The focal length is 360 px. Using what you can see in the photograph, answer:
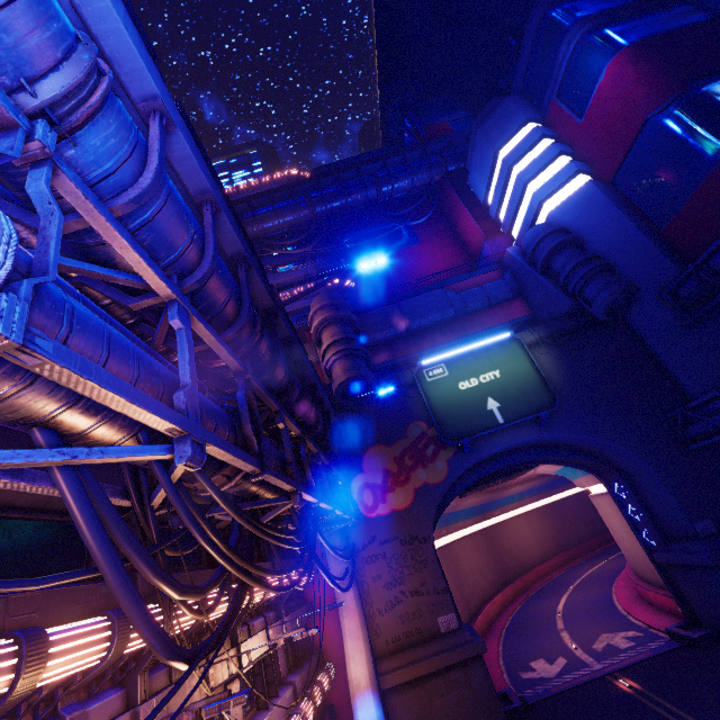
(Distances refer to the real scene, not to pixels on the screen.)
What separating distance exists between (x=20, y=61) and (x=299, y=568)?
22.4 metres

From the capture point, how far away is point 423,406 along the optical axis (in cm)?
2348

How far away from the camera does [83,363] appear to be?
9.73 ft

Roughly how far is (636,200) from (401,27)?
49.5 m

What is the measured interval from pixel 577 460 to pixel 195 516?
26373mm

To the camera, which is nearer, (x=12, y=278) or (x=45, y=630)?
(x=12, y=278)

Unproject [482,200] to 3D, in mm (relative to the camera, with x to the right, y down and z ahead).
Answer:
(12895, -16817, 38031)

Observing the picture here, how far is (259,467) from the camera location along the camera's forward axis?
6.48 metres

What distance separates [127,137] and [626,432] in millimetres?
26209

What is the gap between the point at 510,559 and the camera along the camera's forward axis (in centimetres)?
4591

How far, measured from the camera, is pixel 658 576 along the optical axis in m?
24.0

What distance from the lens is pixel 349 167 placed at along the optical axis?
136ft

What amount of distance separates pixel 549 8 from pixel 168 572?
135 feet

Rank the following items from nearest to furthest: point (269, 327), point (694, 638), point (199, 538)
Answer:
point (199, 538) < point (269, 327) < point (694, 638)

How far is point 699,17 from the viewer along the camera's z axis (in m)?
24.1

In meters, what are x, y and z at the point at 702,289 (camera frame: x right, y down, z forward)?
(19.61, -4.03, 20.61)

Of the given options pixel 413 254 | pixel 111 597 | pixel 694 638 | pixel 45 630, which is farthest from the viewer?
pixel 413 254

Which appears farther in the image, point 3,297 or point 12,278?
point 12,278

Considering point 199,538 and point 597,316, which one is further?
point 597,316

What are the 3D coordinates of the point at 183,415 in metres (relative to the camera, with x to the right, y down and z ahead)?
(-2.18, 0.69, 4.46)

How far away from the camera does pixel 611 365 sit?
921 inches

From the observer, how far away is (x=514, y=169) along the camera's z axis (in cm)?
3191

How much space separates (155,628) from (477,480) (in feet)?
80.1
